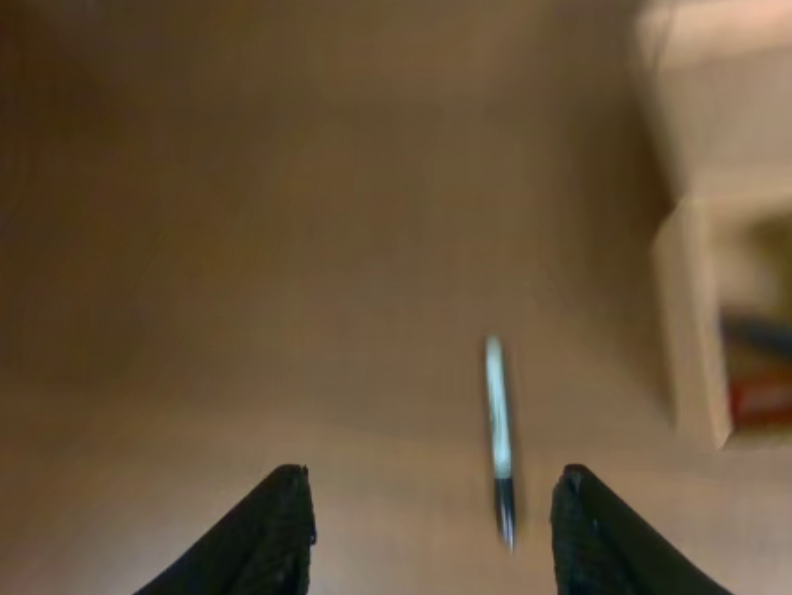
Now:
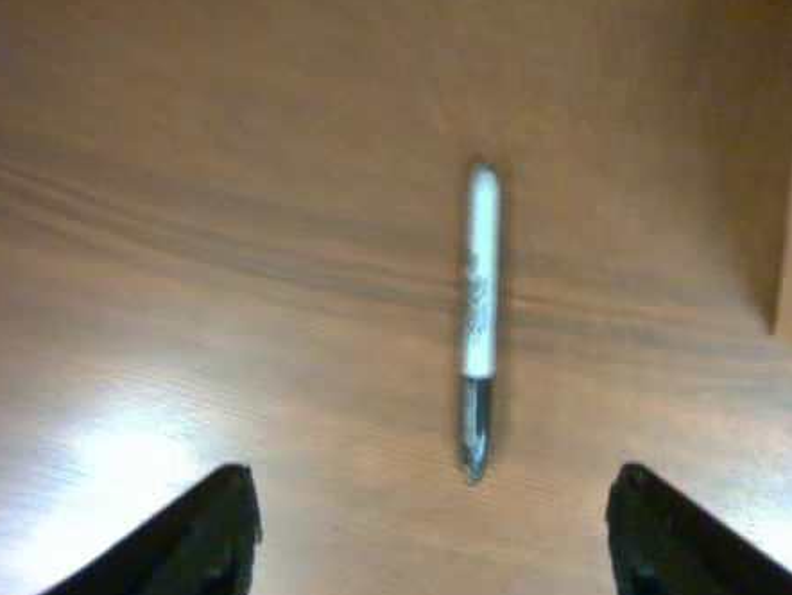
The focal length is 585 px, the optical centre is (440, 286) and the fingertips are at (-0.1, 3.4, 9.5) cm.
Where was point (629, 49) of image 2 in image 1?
[560, 272]
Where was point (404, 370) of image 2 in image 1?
[458, 481]
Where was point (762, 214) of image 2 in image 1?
[652, 357]
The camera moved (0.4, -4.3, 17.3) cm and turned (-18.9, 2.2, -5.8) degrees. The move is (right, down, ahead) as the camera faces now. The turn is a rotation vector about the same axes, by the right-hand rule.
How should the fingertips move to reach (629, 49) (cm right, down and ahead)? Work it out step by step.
In image 1: (560, 272)
Lens distortion: small
Without the rotation = (560, 272) rotated by (18.9, -2.2, 5.8) degrees = (554, 83)
Parallax in x = 554 - 629 = -75 px
Pixels from centre = 554 - 440 = 114 px
Depth = (focal length · move right - pixels from centre · move ahead) / parallax = (585 · 0.4 - 114 · 17.3) / (-75) = (234 - 1972.2) / (-75) = -1738.2 / (-75) = 23.2 cm
Right of the camera = (x - centre x) · depth / focal length = (629 - 440) · 23.2 / 585 = 7.5 cm
Down from the camera = (y - centre y) · depth / focal length = (49 - 286) · 23.2 / 585 = -9.4 cm
From the fingertips = (right, down, depth) - fingertips = (7.5, -9.4, 23.2) - (-0.1, 3.4, 9.5) = (7.6, -12.8, 13.7) cm
Would the fingertips close on that exact spot? no
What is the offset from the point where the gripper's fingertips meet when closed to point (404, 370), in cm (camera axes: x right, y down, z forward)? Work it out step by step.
In image 1: (458, 481)
Lens distortion: small
Without the rotation = (458, 481) rotated by (18.9, -2.2, 5.8) degrees = (426, 281)
Parallax in y = 281 - 370 = -89 px
Pixels from centre = 281 - 286 = -5 px
Depth = (focal length · move down - pixels from centre · move ahead) / parallax = (585 · (-4.3) - (-5) · 17.3) / (-89) = (-2515.5 - (-86.5)) / (-89) = -2429 / (-89) = 27.3 cm
Right of the camera = (x - centre x) · depth / focal length = (404 - 440) · 27.3 / 585 = -1.7 cm
Down from the camera = (y - centre y) · depth / focal length = (370 - 286) · 27.3 / 585 = 3.9 cm
From the fingertips = (right, down, depth) - fingertips = (-1.7, 3.9, 27.3) - (-0.1, 3.4, 9.5) = (-1.6, 0.5, 17.8) cm
Would the fingertips close on that exact spot? no
